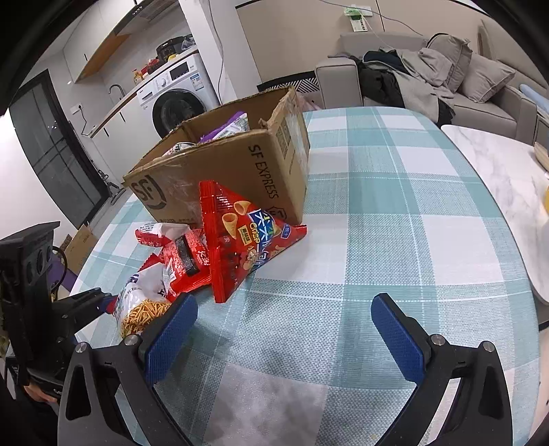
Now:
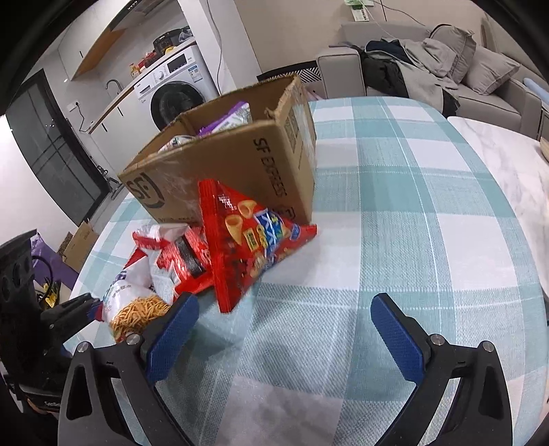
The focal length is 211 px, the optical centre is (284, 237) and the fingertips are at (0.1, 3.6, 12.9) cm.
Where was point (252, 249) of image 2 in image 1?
[246, 244]
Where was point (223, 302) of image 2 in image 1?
[218, 293]
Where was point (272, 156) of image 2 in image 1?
[265, 162]
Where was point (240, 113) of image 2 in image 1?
[239, 122]
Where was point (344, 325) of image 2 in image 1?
[330, 316]
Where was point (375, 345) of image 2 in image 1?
[362, 335]
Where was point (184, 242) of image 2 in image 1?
[183, 241]
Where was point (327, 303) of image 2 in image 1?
[315, 296]
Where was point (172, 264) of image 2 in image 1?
[171, 261]
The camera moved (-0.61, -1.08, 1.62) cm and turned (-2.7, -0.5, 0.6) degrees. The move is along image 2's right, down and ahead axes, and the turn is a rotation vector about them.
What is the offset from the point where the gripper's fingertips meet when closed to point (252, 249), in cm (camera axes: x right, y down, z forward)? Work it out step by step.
In image 1: (246, 244)
Lens distortion: small
With the camera's turn undone = (246, 244) rotated by (2.7, 0.5, -0.6) degrees = (248, 234)
Parallax in y = 234 − 249 = -15 px
Pixels from centre = 234 − 237 = -3 px
Depth = (focal length × move down − pixels from centre × move ahead) ÷ parallax = (211 × (-1.08) − (-3) × 1.62) ÷ (-15) = (-227.88 − (-4.86)) ÷ (-15) = -223.02 ÷ (-15) = 14.9 cm
Right of the camera = (x − centre x) × depth ÷ focal length = (252 − 284) × 14.9 ÷ 211 = -2.3 cm
Down from the camera = (y − centre y) × depth ÷ focal length = (249 − 237) × 14.9 ÷ 211 = 0.8 cm
Offset = (right, down, depth) − fingertips = (-2.3, 0.8, 14.9) − (0.1, 3.6, 12.9) = (-2.4, -2.8, 2.0) cm
Between the fingers? no
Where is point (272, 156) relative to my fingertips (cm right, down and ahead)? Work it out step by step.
In image 1: (265, 162)
Lens distortion: small
With the camera's turn undone = (265, 162) rotated by (2.7, 0.5, -0.6) degrees = (266, 151)
Parallax in x = 266 − 272 = -6 px, too small to triangulate
Depth by eye ≈ 14.8 cm
Right of the camera ≈ -0.8 cm
Down from the camera ≈ -5.9 cm
Offset = (right, down, depth) − fingertips = (-0.8, -5.9, 14.8) − (0.1, 3.6, 12.9) = (-0.9, -9.5, 1.9) cm
Between the fingers? no
